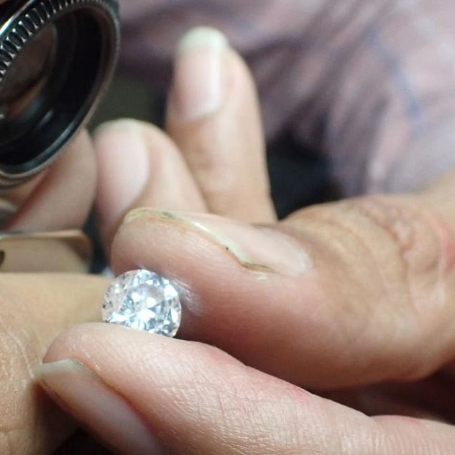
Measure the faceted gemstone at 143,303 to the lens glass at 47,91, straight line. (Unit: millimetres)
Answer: 27 mm
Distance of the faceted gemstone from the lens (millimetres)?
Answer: 97 mm
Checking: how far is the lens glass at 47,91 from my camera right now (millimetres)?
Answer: 111 mm
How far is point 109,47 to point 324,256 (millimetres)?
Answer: 29 mm
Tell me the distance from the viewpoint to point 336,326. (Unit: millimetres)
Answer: 104 mm
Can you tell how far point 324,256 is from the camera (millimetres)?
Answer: 105 mm
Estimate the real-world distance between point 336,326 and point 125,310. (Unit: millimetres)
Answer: 21 mm
